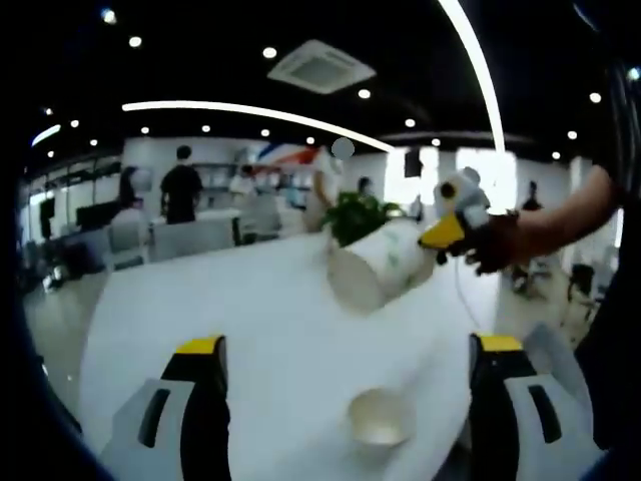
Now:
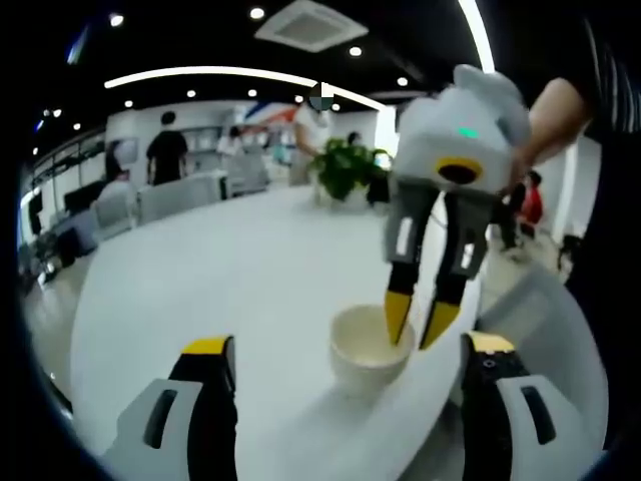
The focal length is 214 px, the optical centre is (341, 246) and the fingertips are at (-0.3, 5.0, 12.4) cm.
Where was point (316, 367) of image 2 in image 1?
[321, 415]
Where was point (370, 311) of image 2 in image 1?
[381, 391]
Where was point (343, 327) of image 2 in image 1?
[355, 406]
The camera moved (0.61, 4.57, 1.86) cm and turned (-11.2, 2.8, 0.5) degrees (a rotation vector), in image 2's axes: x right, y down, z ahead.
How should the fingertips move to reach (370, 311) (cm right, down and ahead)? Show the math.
Match in image 1: (381, 391)
Lens distortion: too large to triangulate
Depth ≈ 20.5 cm
Right of the camera ≈ 2.8 cm
Down from the camera ≈ 6.4 cm
From the fingertips = (right, down, depth) − fingertips = (2.8, 6.4, 20.5) − (-0.3, 5.0, 12.4) = (3.1, 1.4, 8.1) cm
Between the fingers? no
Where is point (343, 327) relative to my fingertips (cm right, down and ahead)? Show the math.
Match in image 1: (355, 406)
Lens distortion: too large to triangulate
Depth ≈ 19.4 cm
Right of the camera ≈ 0.1 cm
Down from the camera ≈ 7.6 cm
From the fingertips = (right, down, depth) − fingertips = (0.1, 7.6, 19.4) − (-0.3, 5.0, 12.4) = (0.4, 2.6, 7.0) cm
Between the fingers? no
